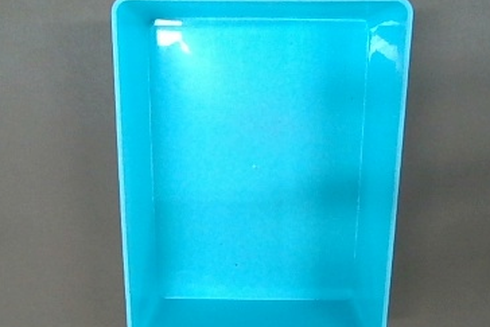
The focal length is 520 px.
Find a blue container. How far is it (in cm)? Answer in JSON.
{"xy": [261, 175], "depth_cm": 55.2}
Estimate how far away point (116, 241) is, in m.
0.57
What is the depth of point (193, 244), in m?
0.57
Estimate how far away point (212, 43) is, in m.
0.52
